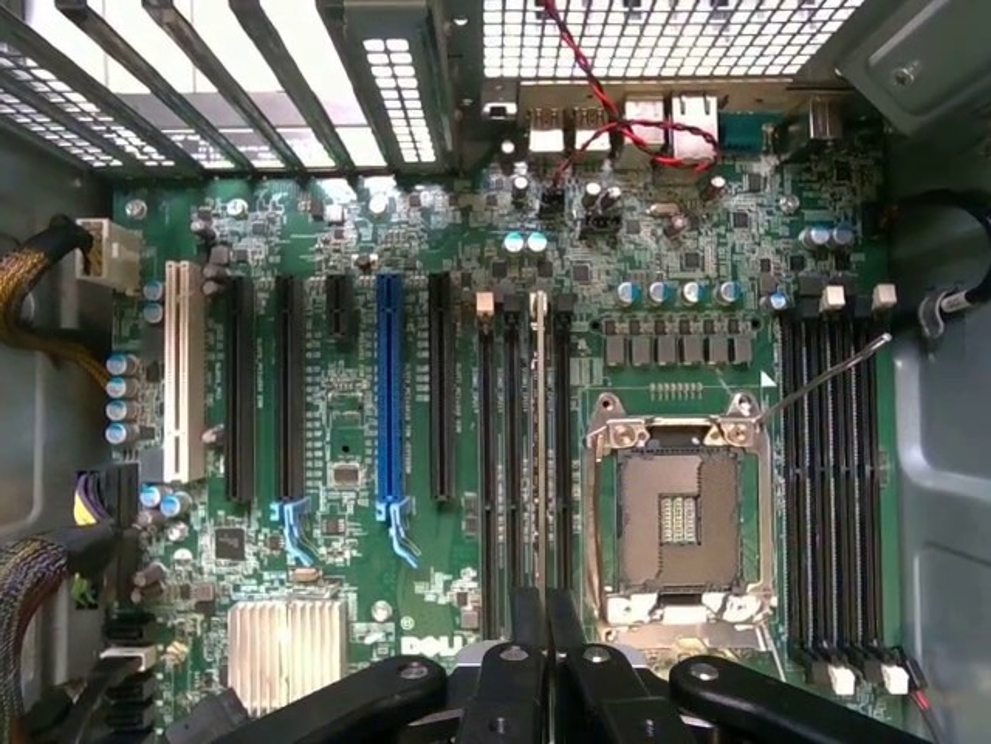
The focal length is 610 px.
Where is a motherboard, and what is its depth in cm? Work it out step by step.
Location: (404, 402)
Endpoints: (115, 450), (892, 429)
Apparent span = sqrt((892 - 115)^2 + (450 - 429)^2) = 777 px
Real span: about 31.9 cm
Distance from the camera = focal length * real span / apparent span = 610 * 31.9 / 777 = 25.0 cm
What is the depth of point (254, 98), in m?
0.192
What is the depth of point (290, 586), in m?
0.247
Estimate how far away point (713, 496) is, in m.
0.247
